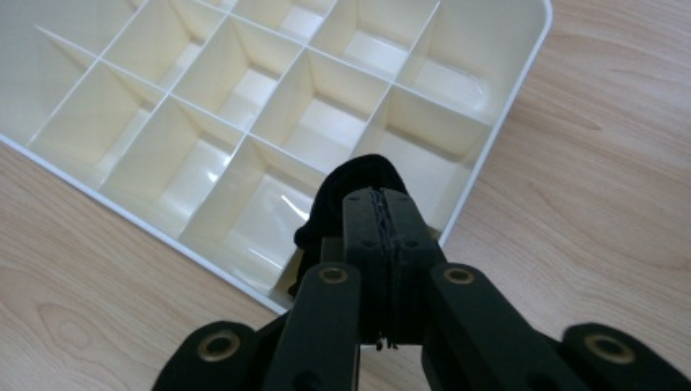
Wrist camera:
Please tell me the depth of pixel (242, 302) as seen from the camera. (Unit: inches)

~8.6 in

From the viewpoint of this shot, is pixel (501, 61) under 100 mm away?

no

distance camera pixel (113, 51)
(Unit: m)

~0.226 m

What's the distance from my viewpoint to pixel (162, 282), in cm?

~22.7 cm

